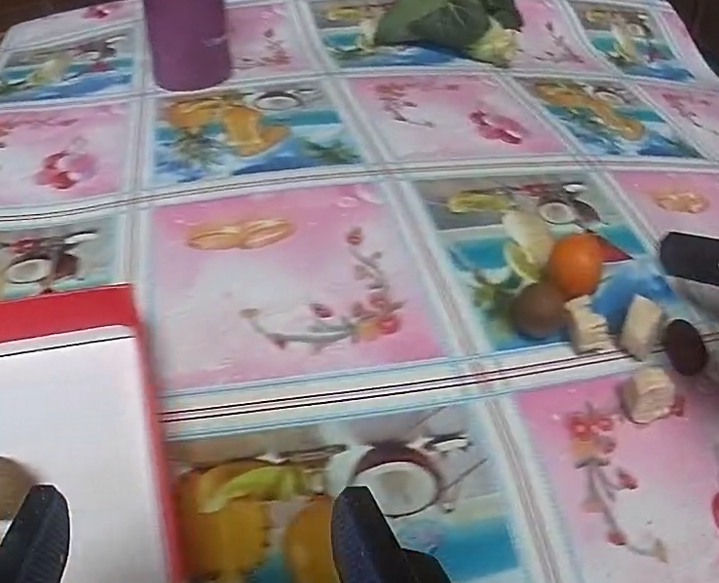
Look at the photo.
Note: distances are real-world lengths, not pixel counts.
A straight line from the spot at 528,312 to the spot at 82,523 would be 196 mm long.
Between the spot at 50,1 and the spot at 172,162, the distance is 1046 mm.
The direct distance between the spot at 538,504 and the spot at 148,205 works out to 248 mm.
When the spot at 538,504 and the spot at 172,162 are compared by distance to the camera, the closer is the spot at 538,504.
